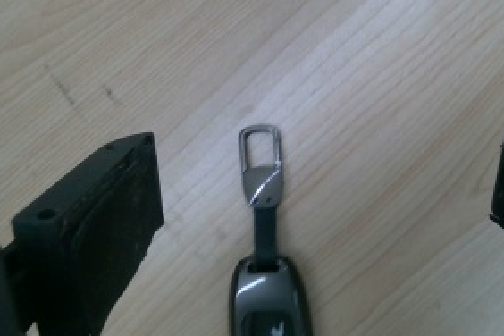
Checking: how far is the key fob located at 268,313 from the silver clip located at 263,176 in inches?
2.6 inches.
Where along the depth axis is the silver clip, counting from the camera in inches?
7.8 inches.
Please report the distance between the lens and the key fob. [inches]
7.3 inches.
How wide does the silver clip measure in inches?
0.9 inches.
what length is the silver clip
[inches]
1.7 inches.
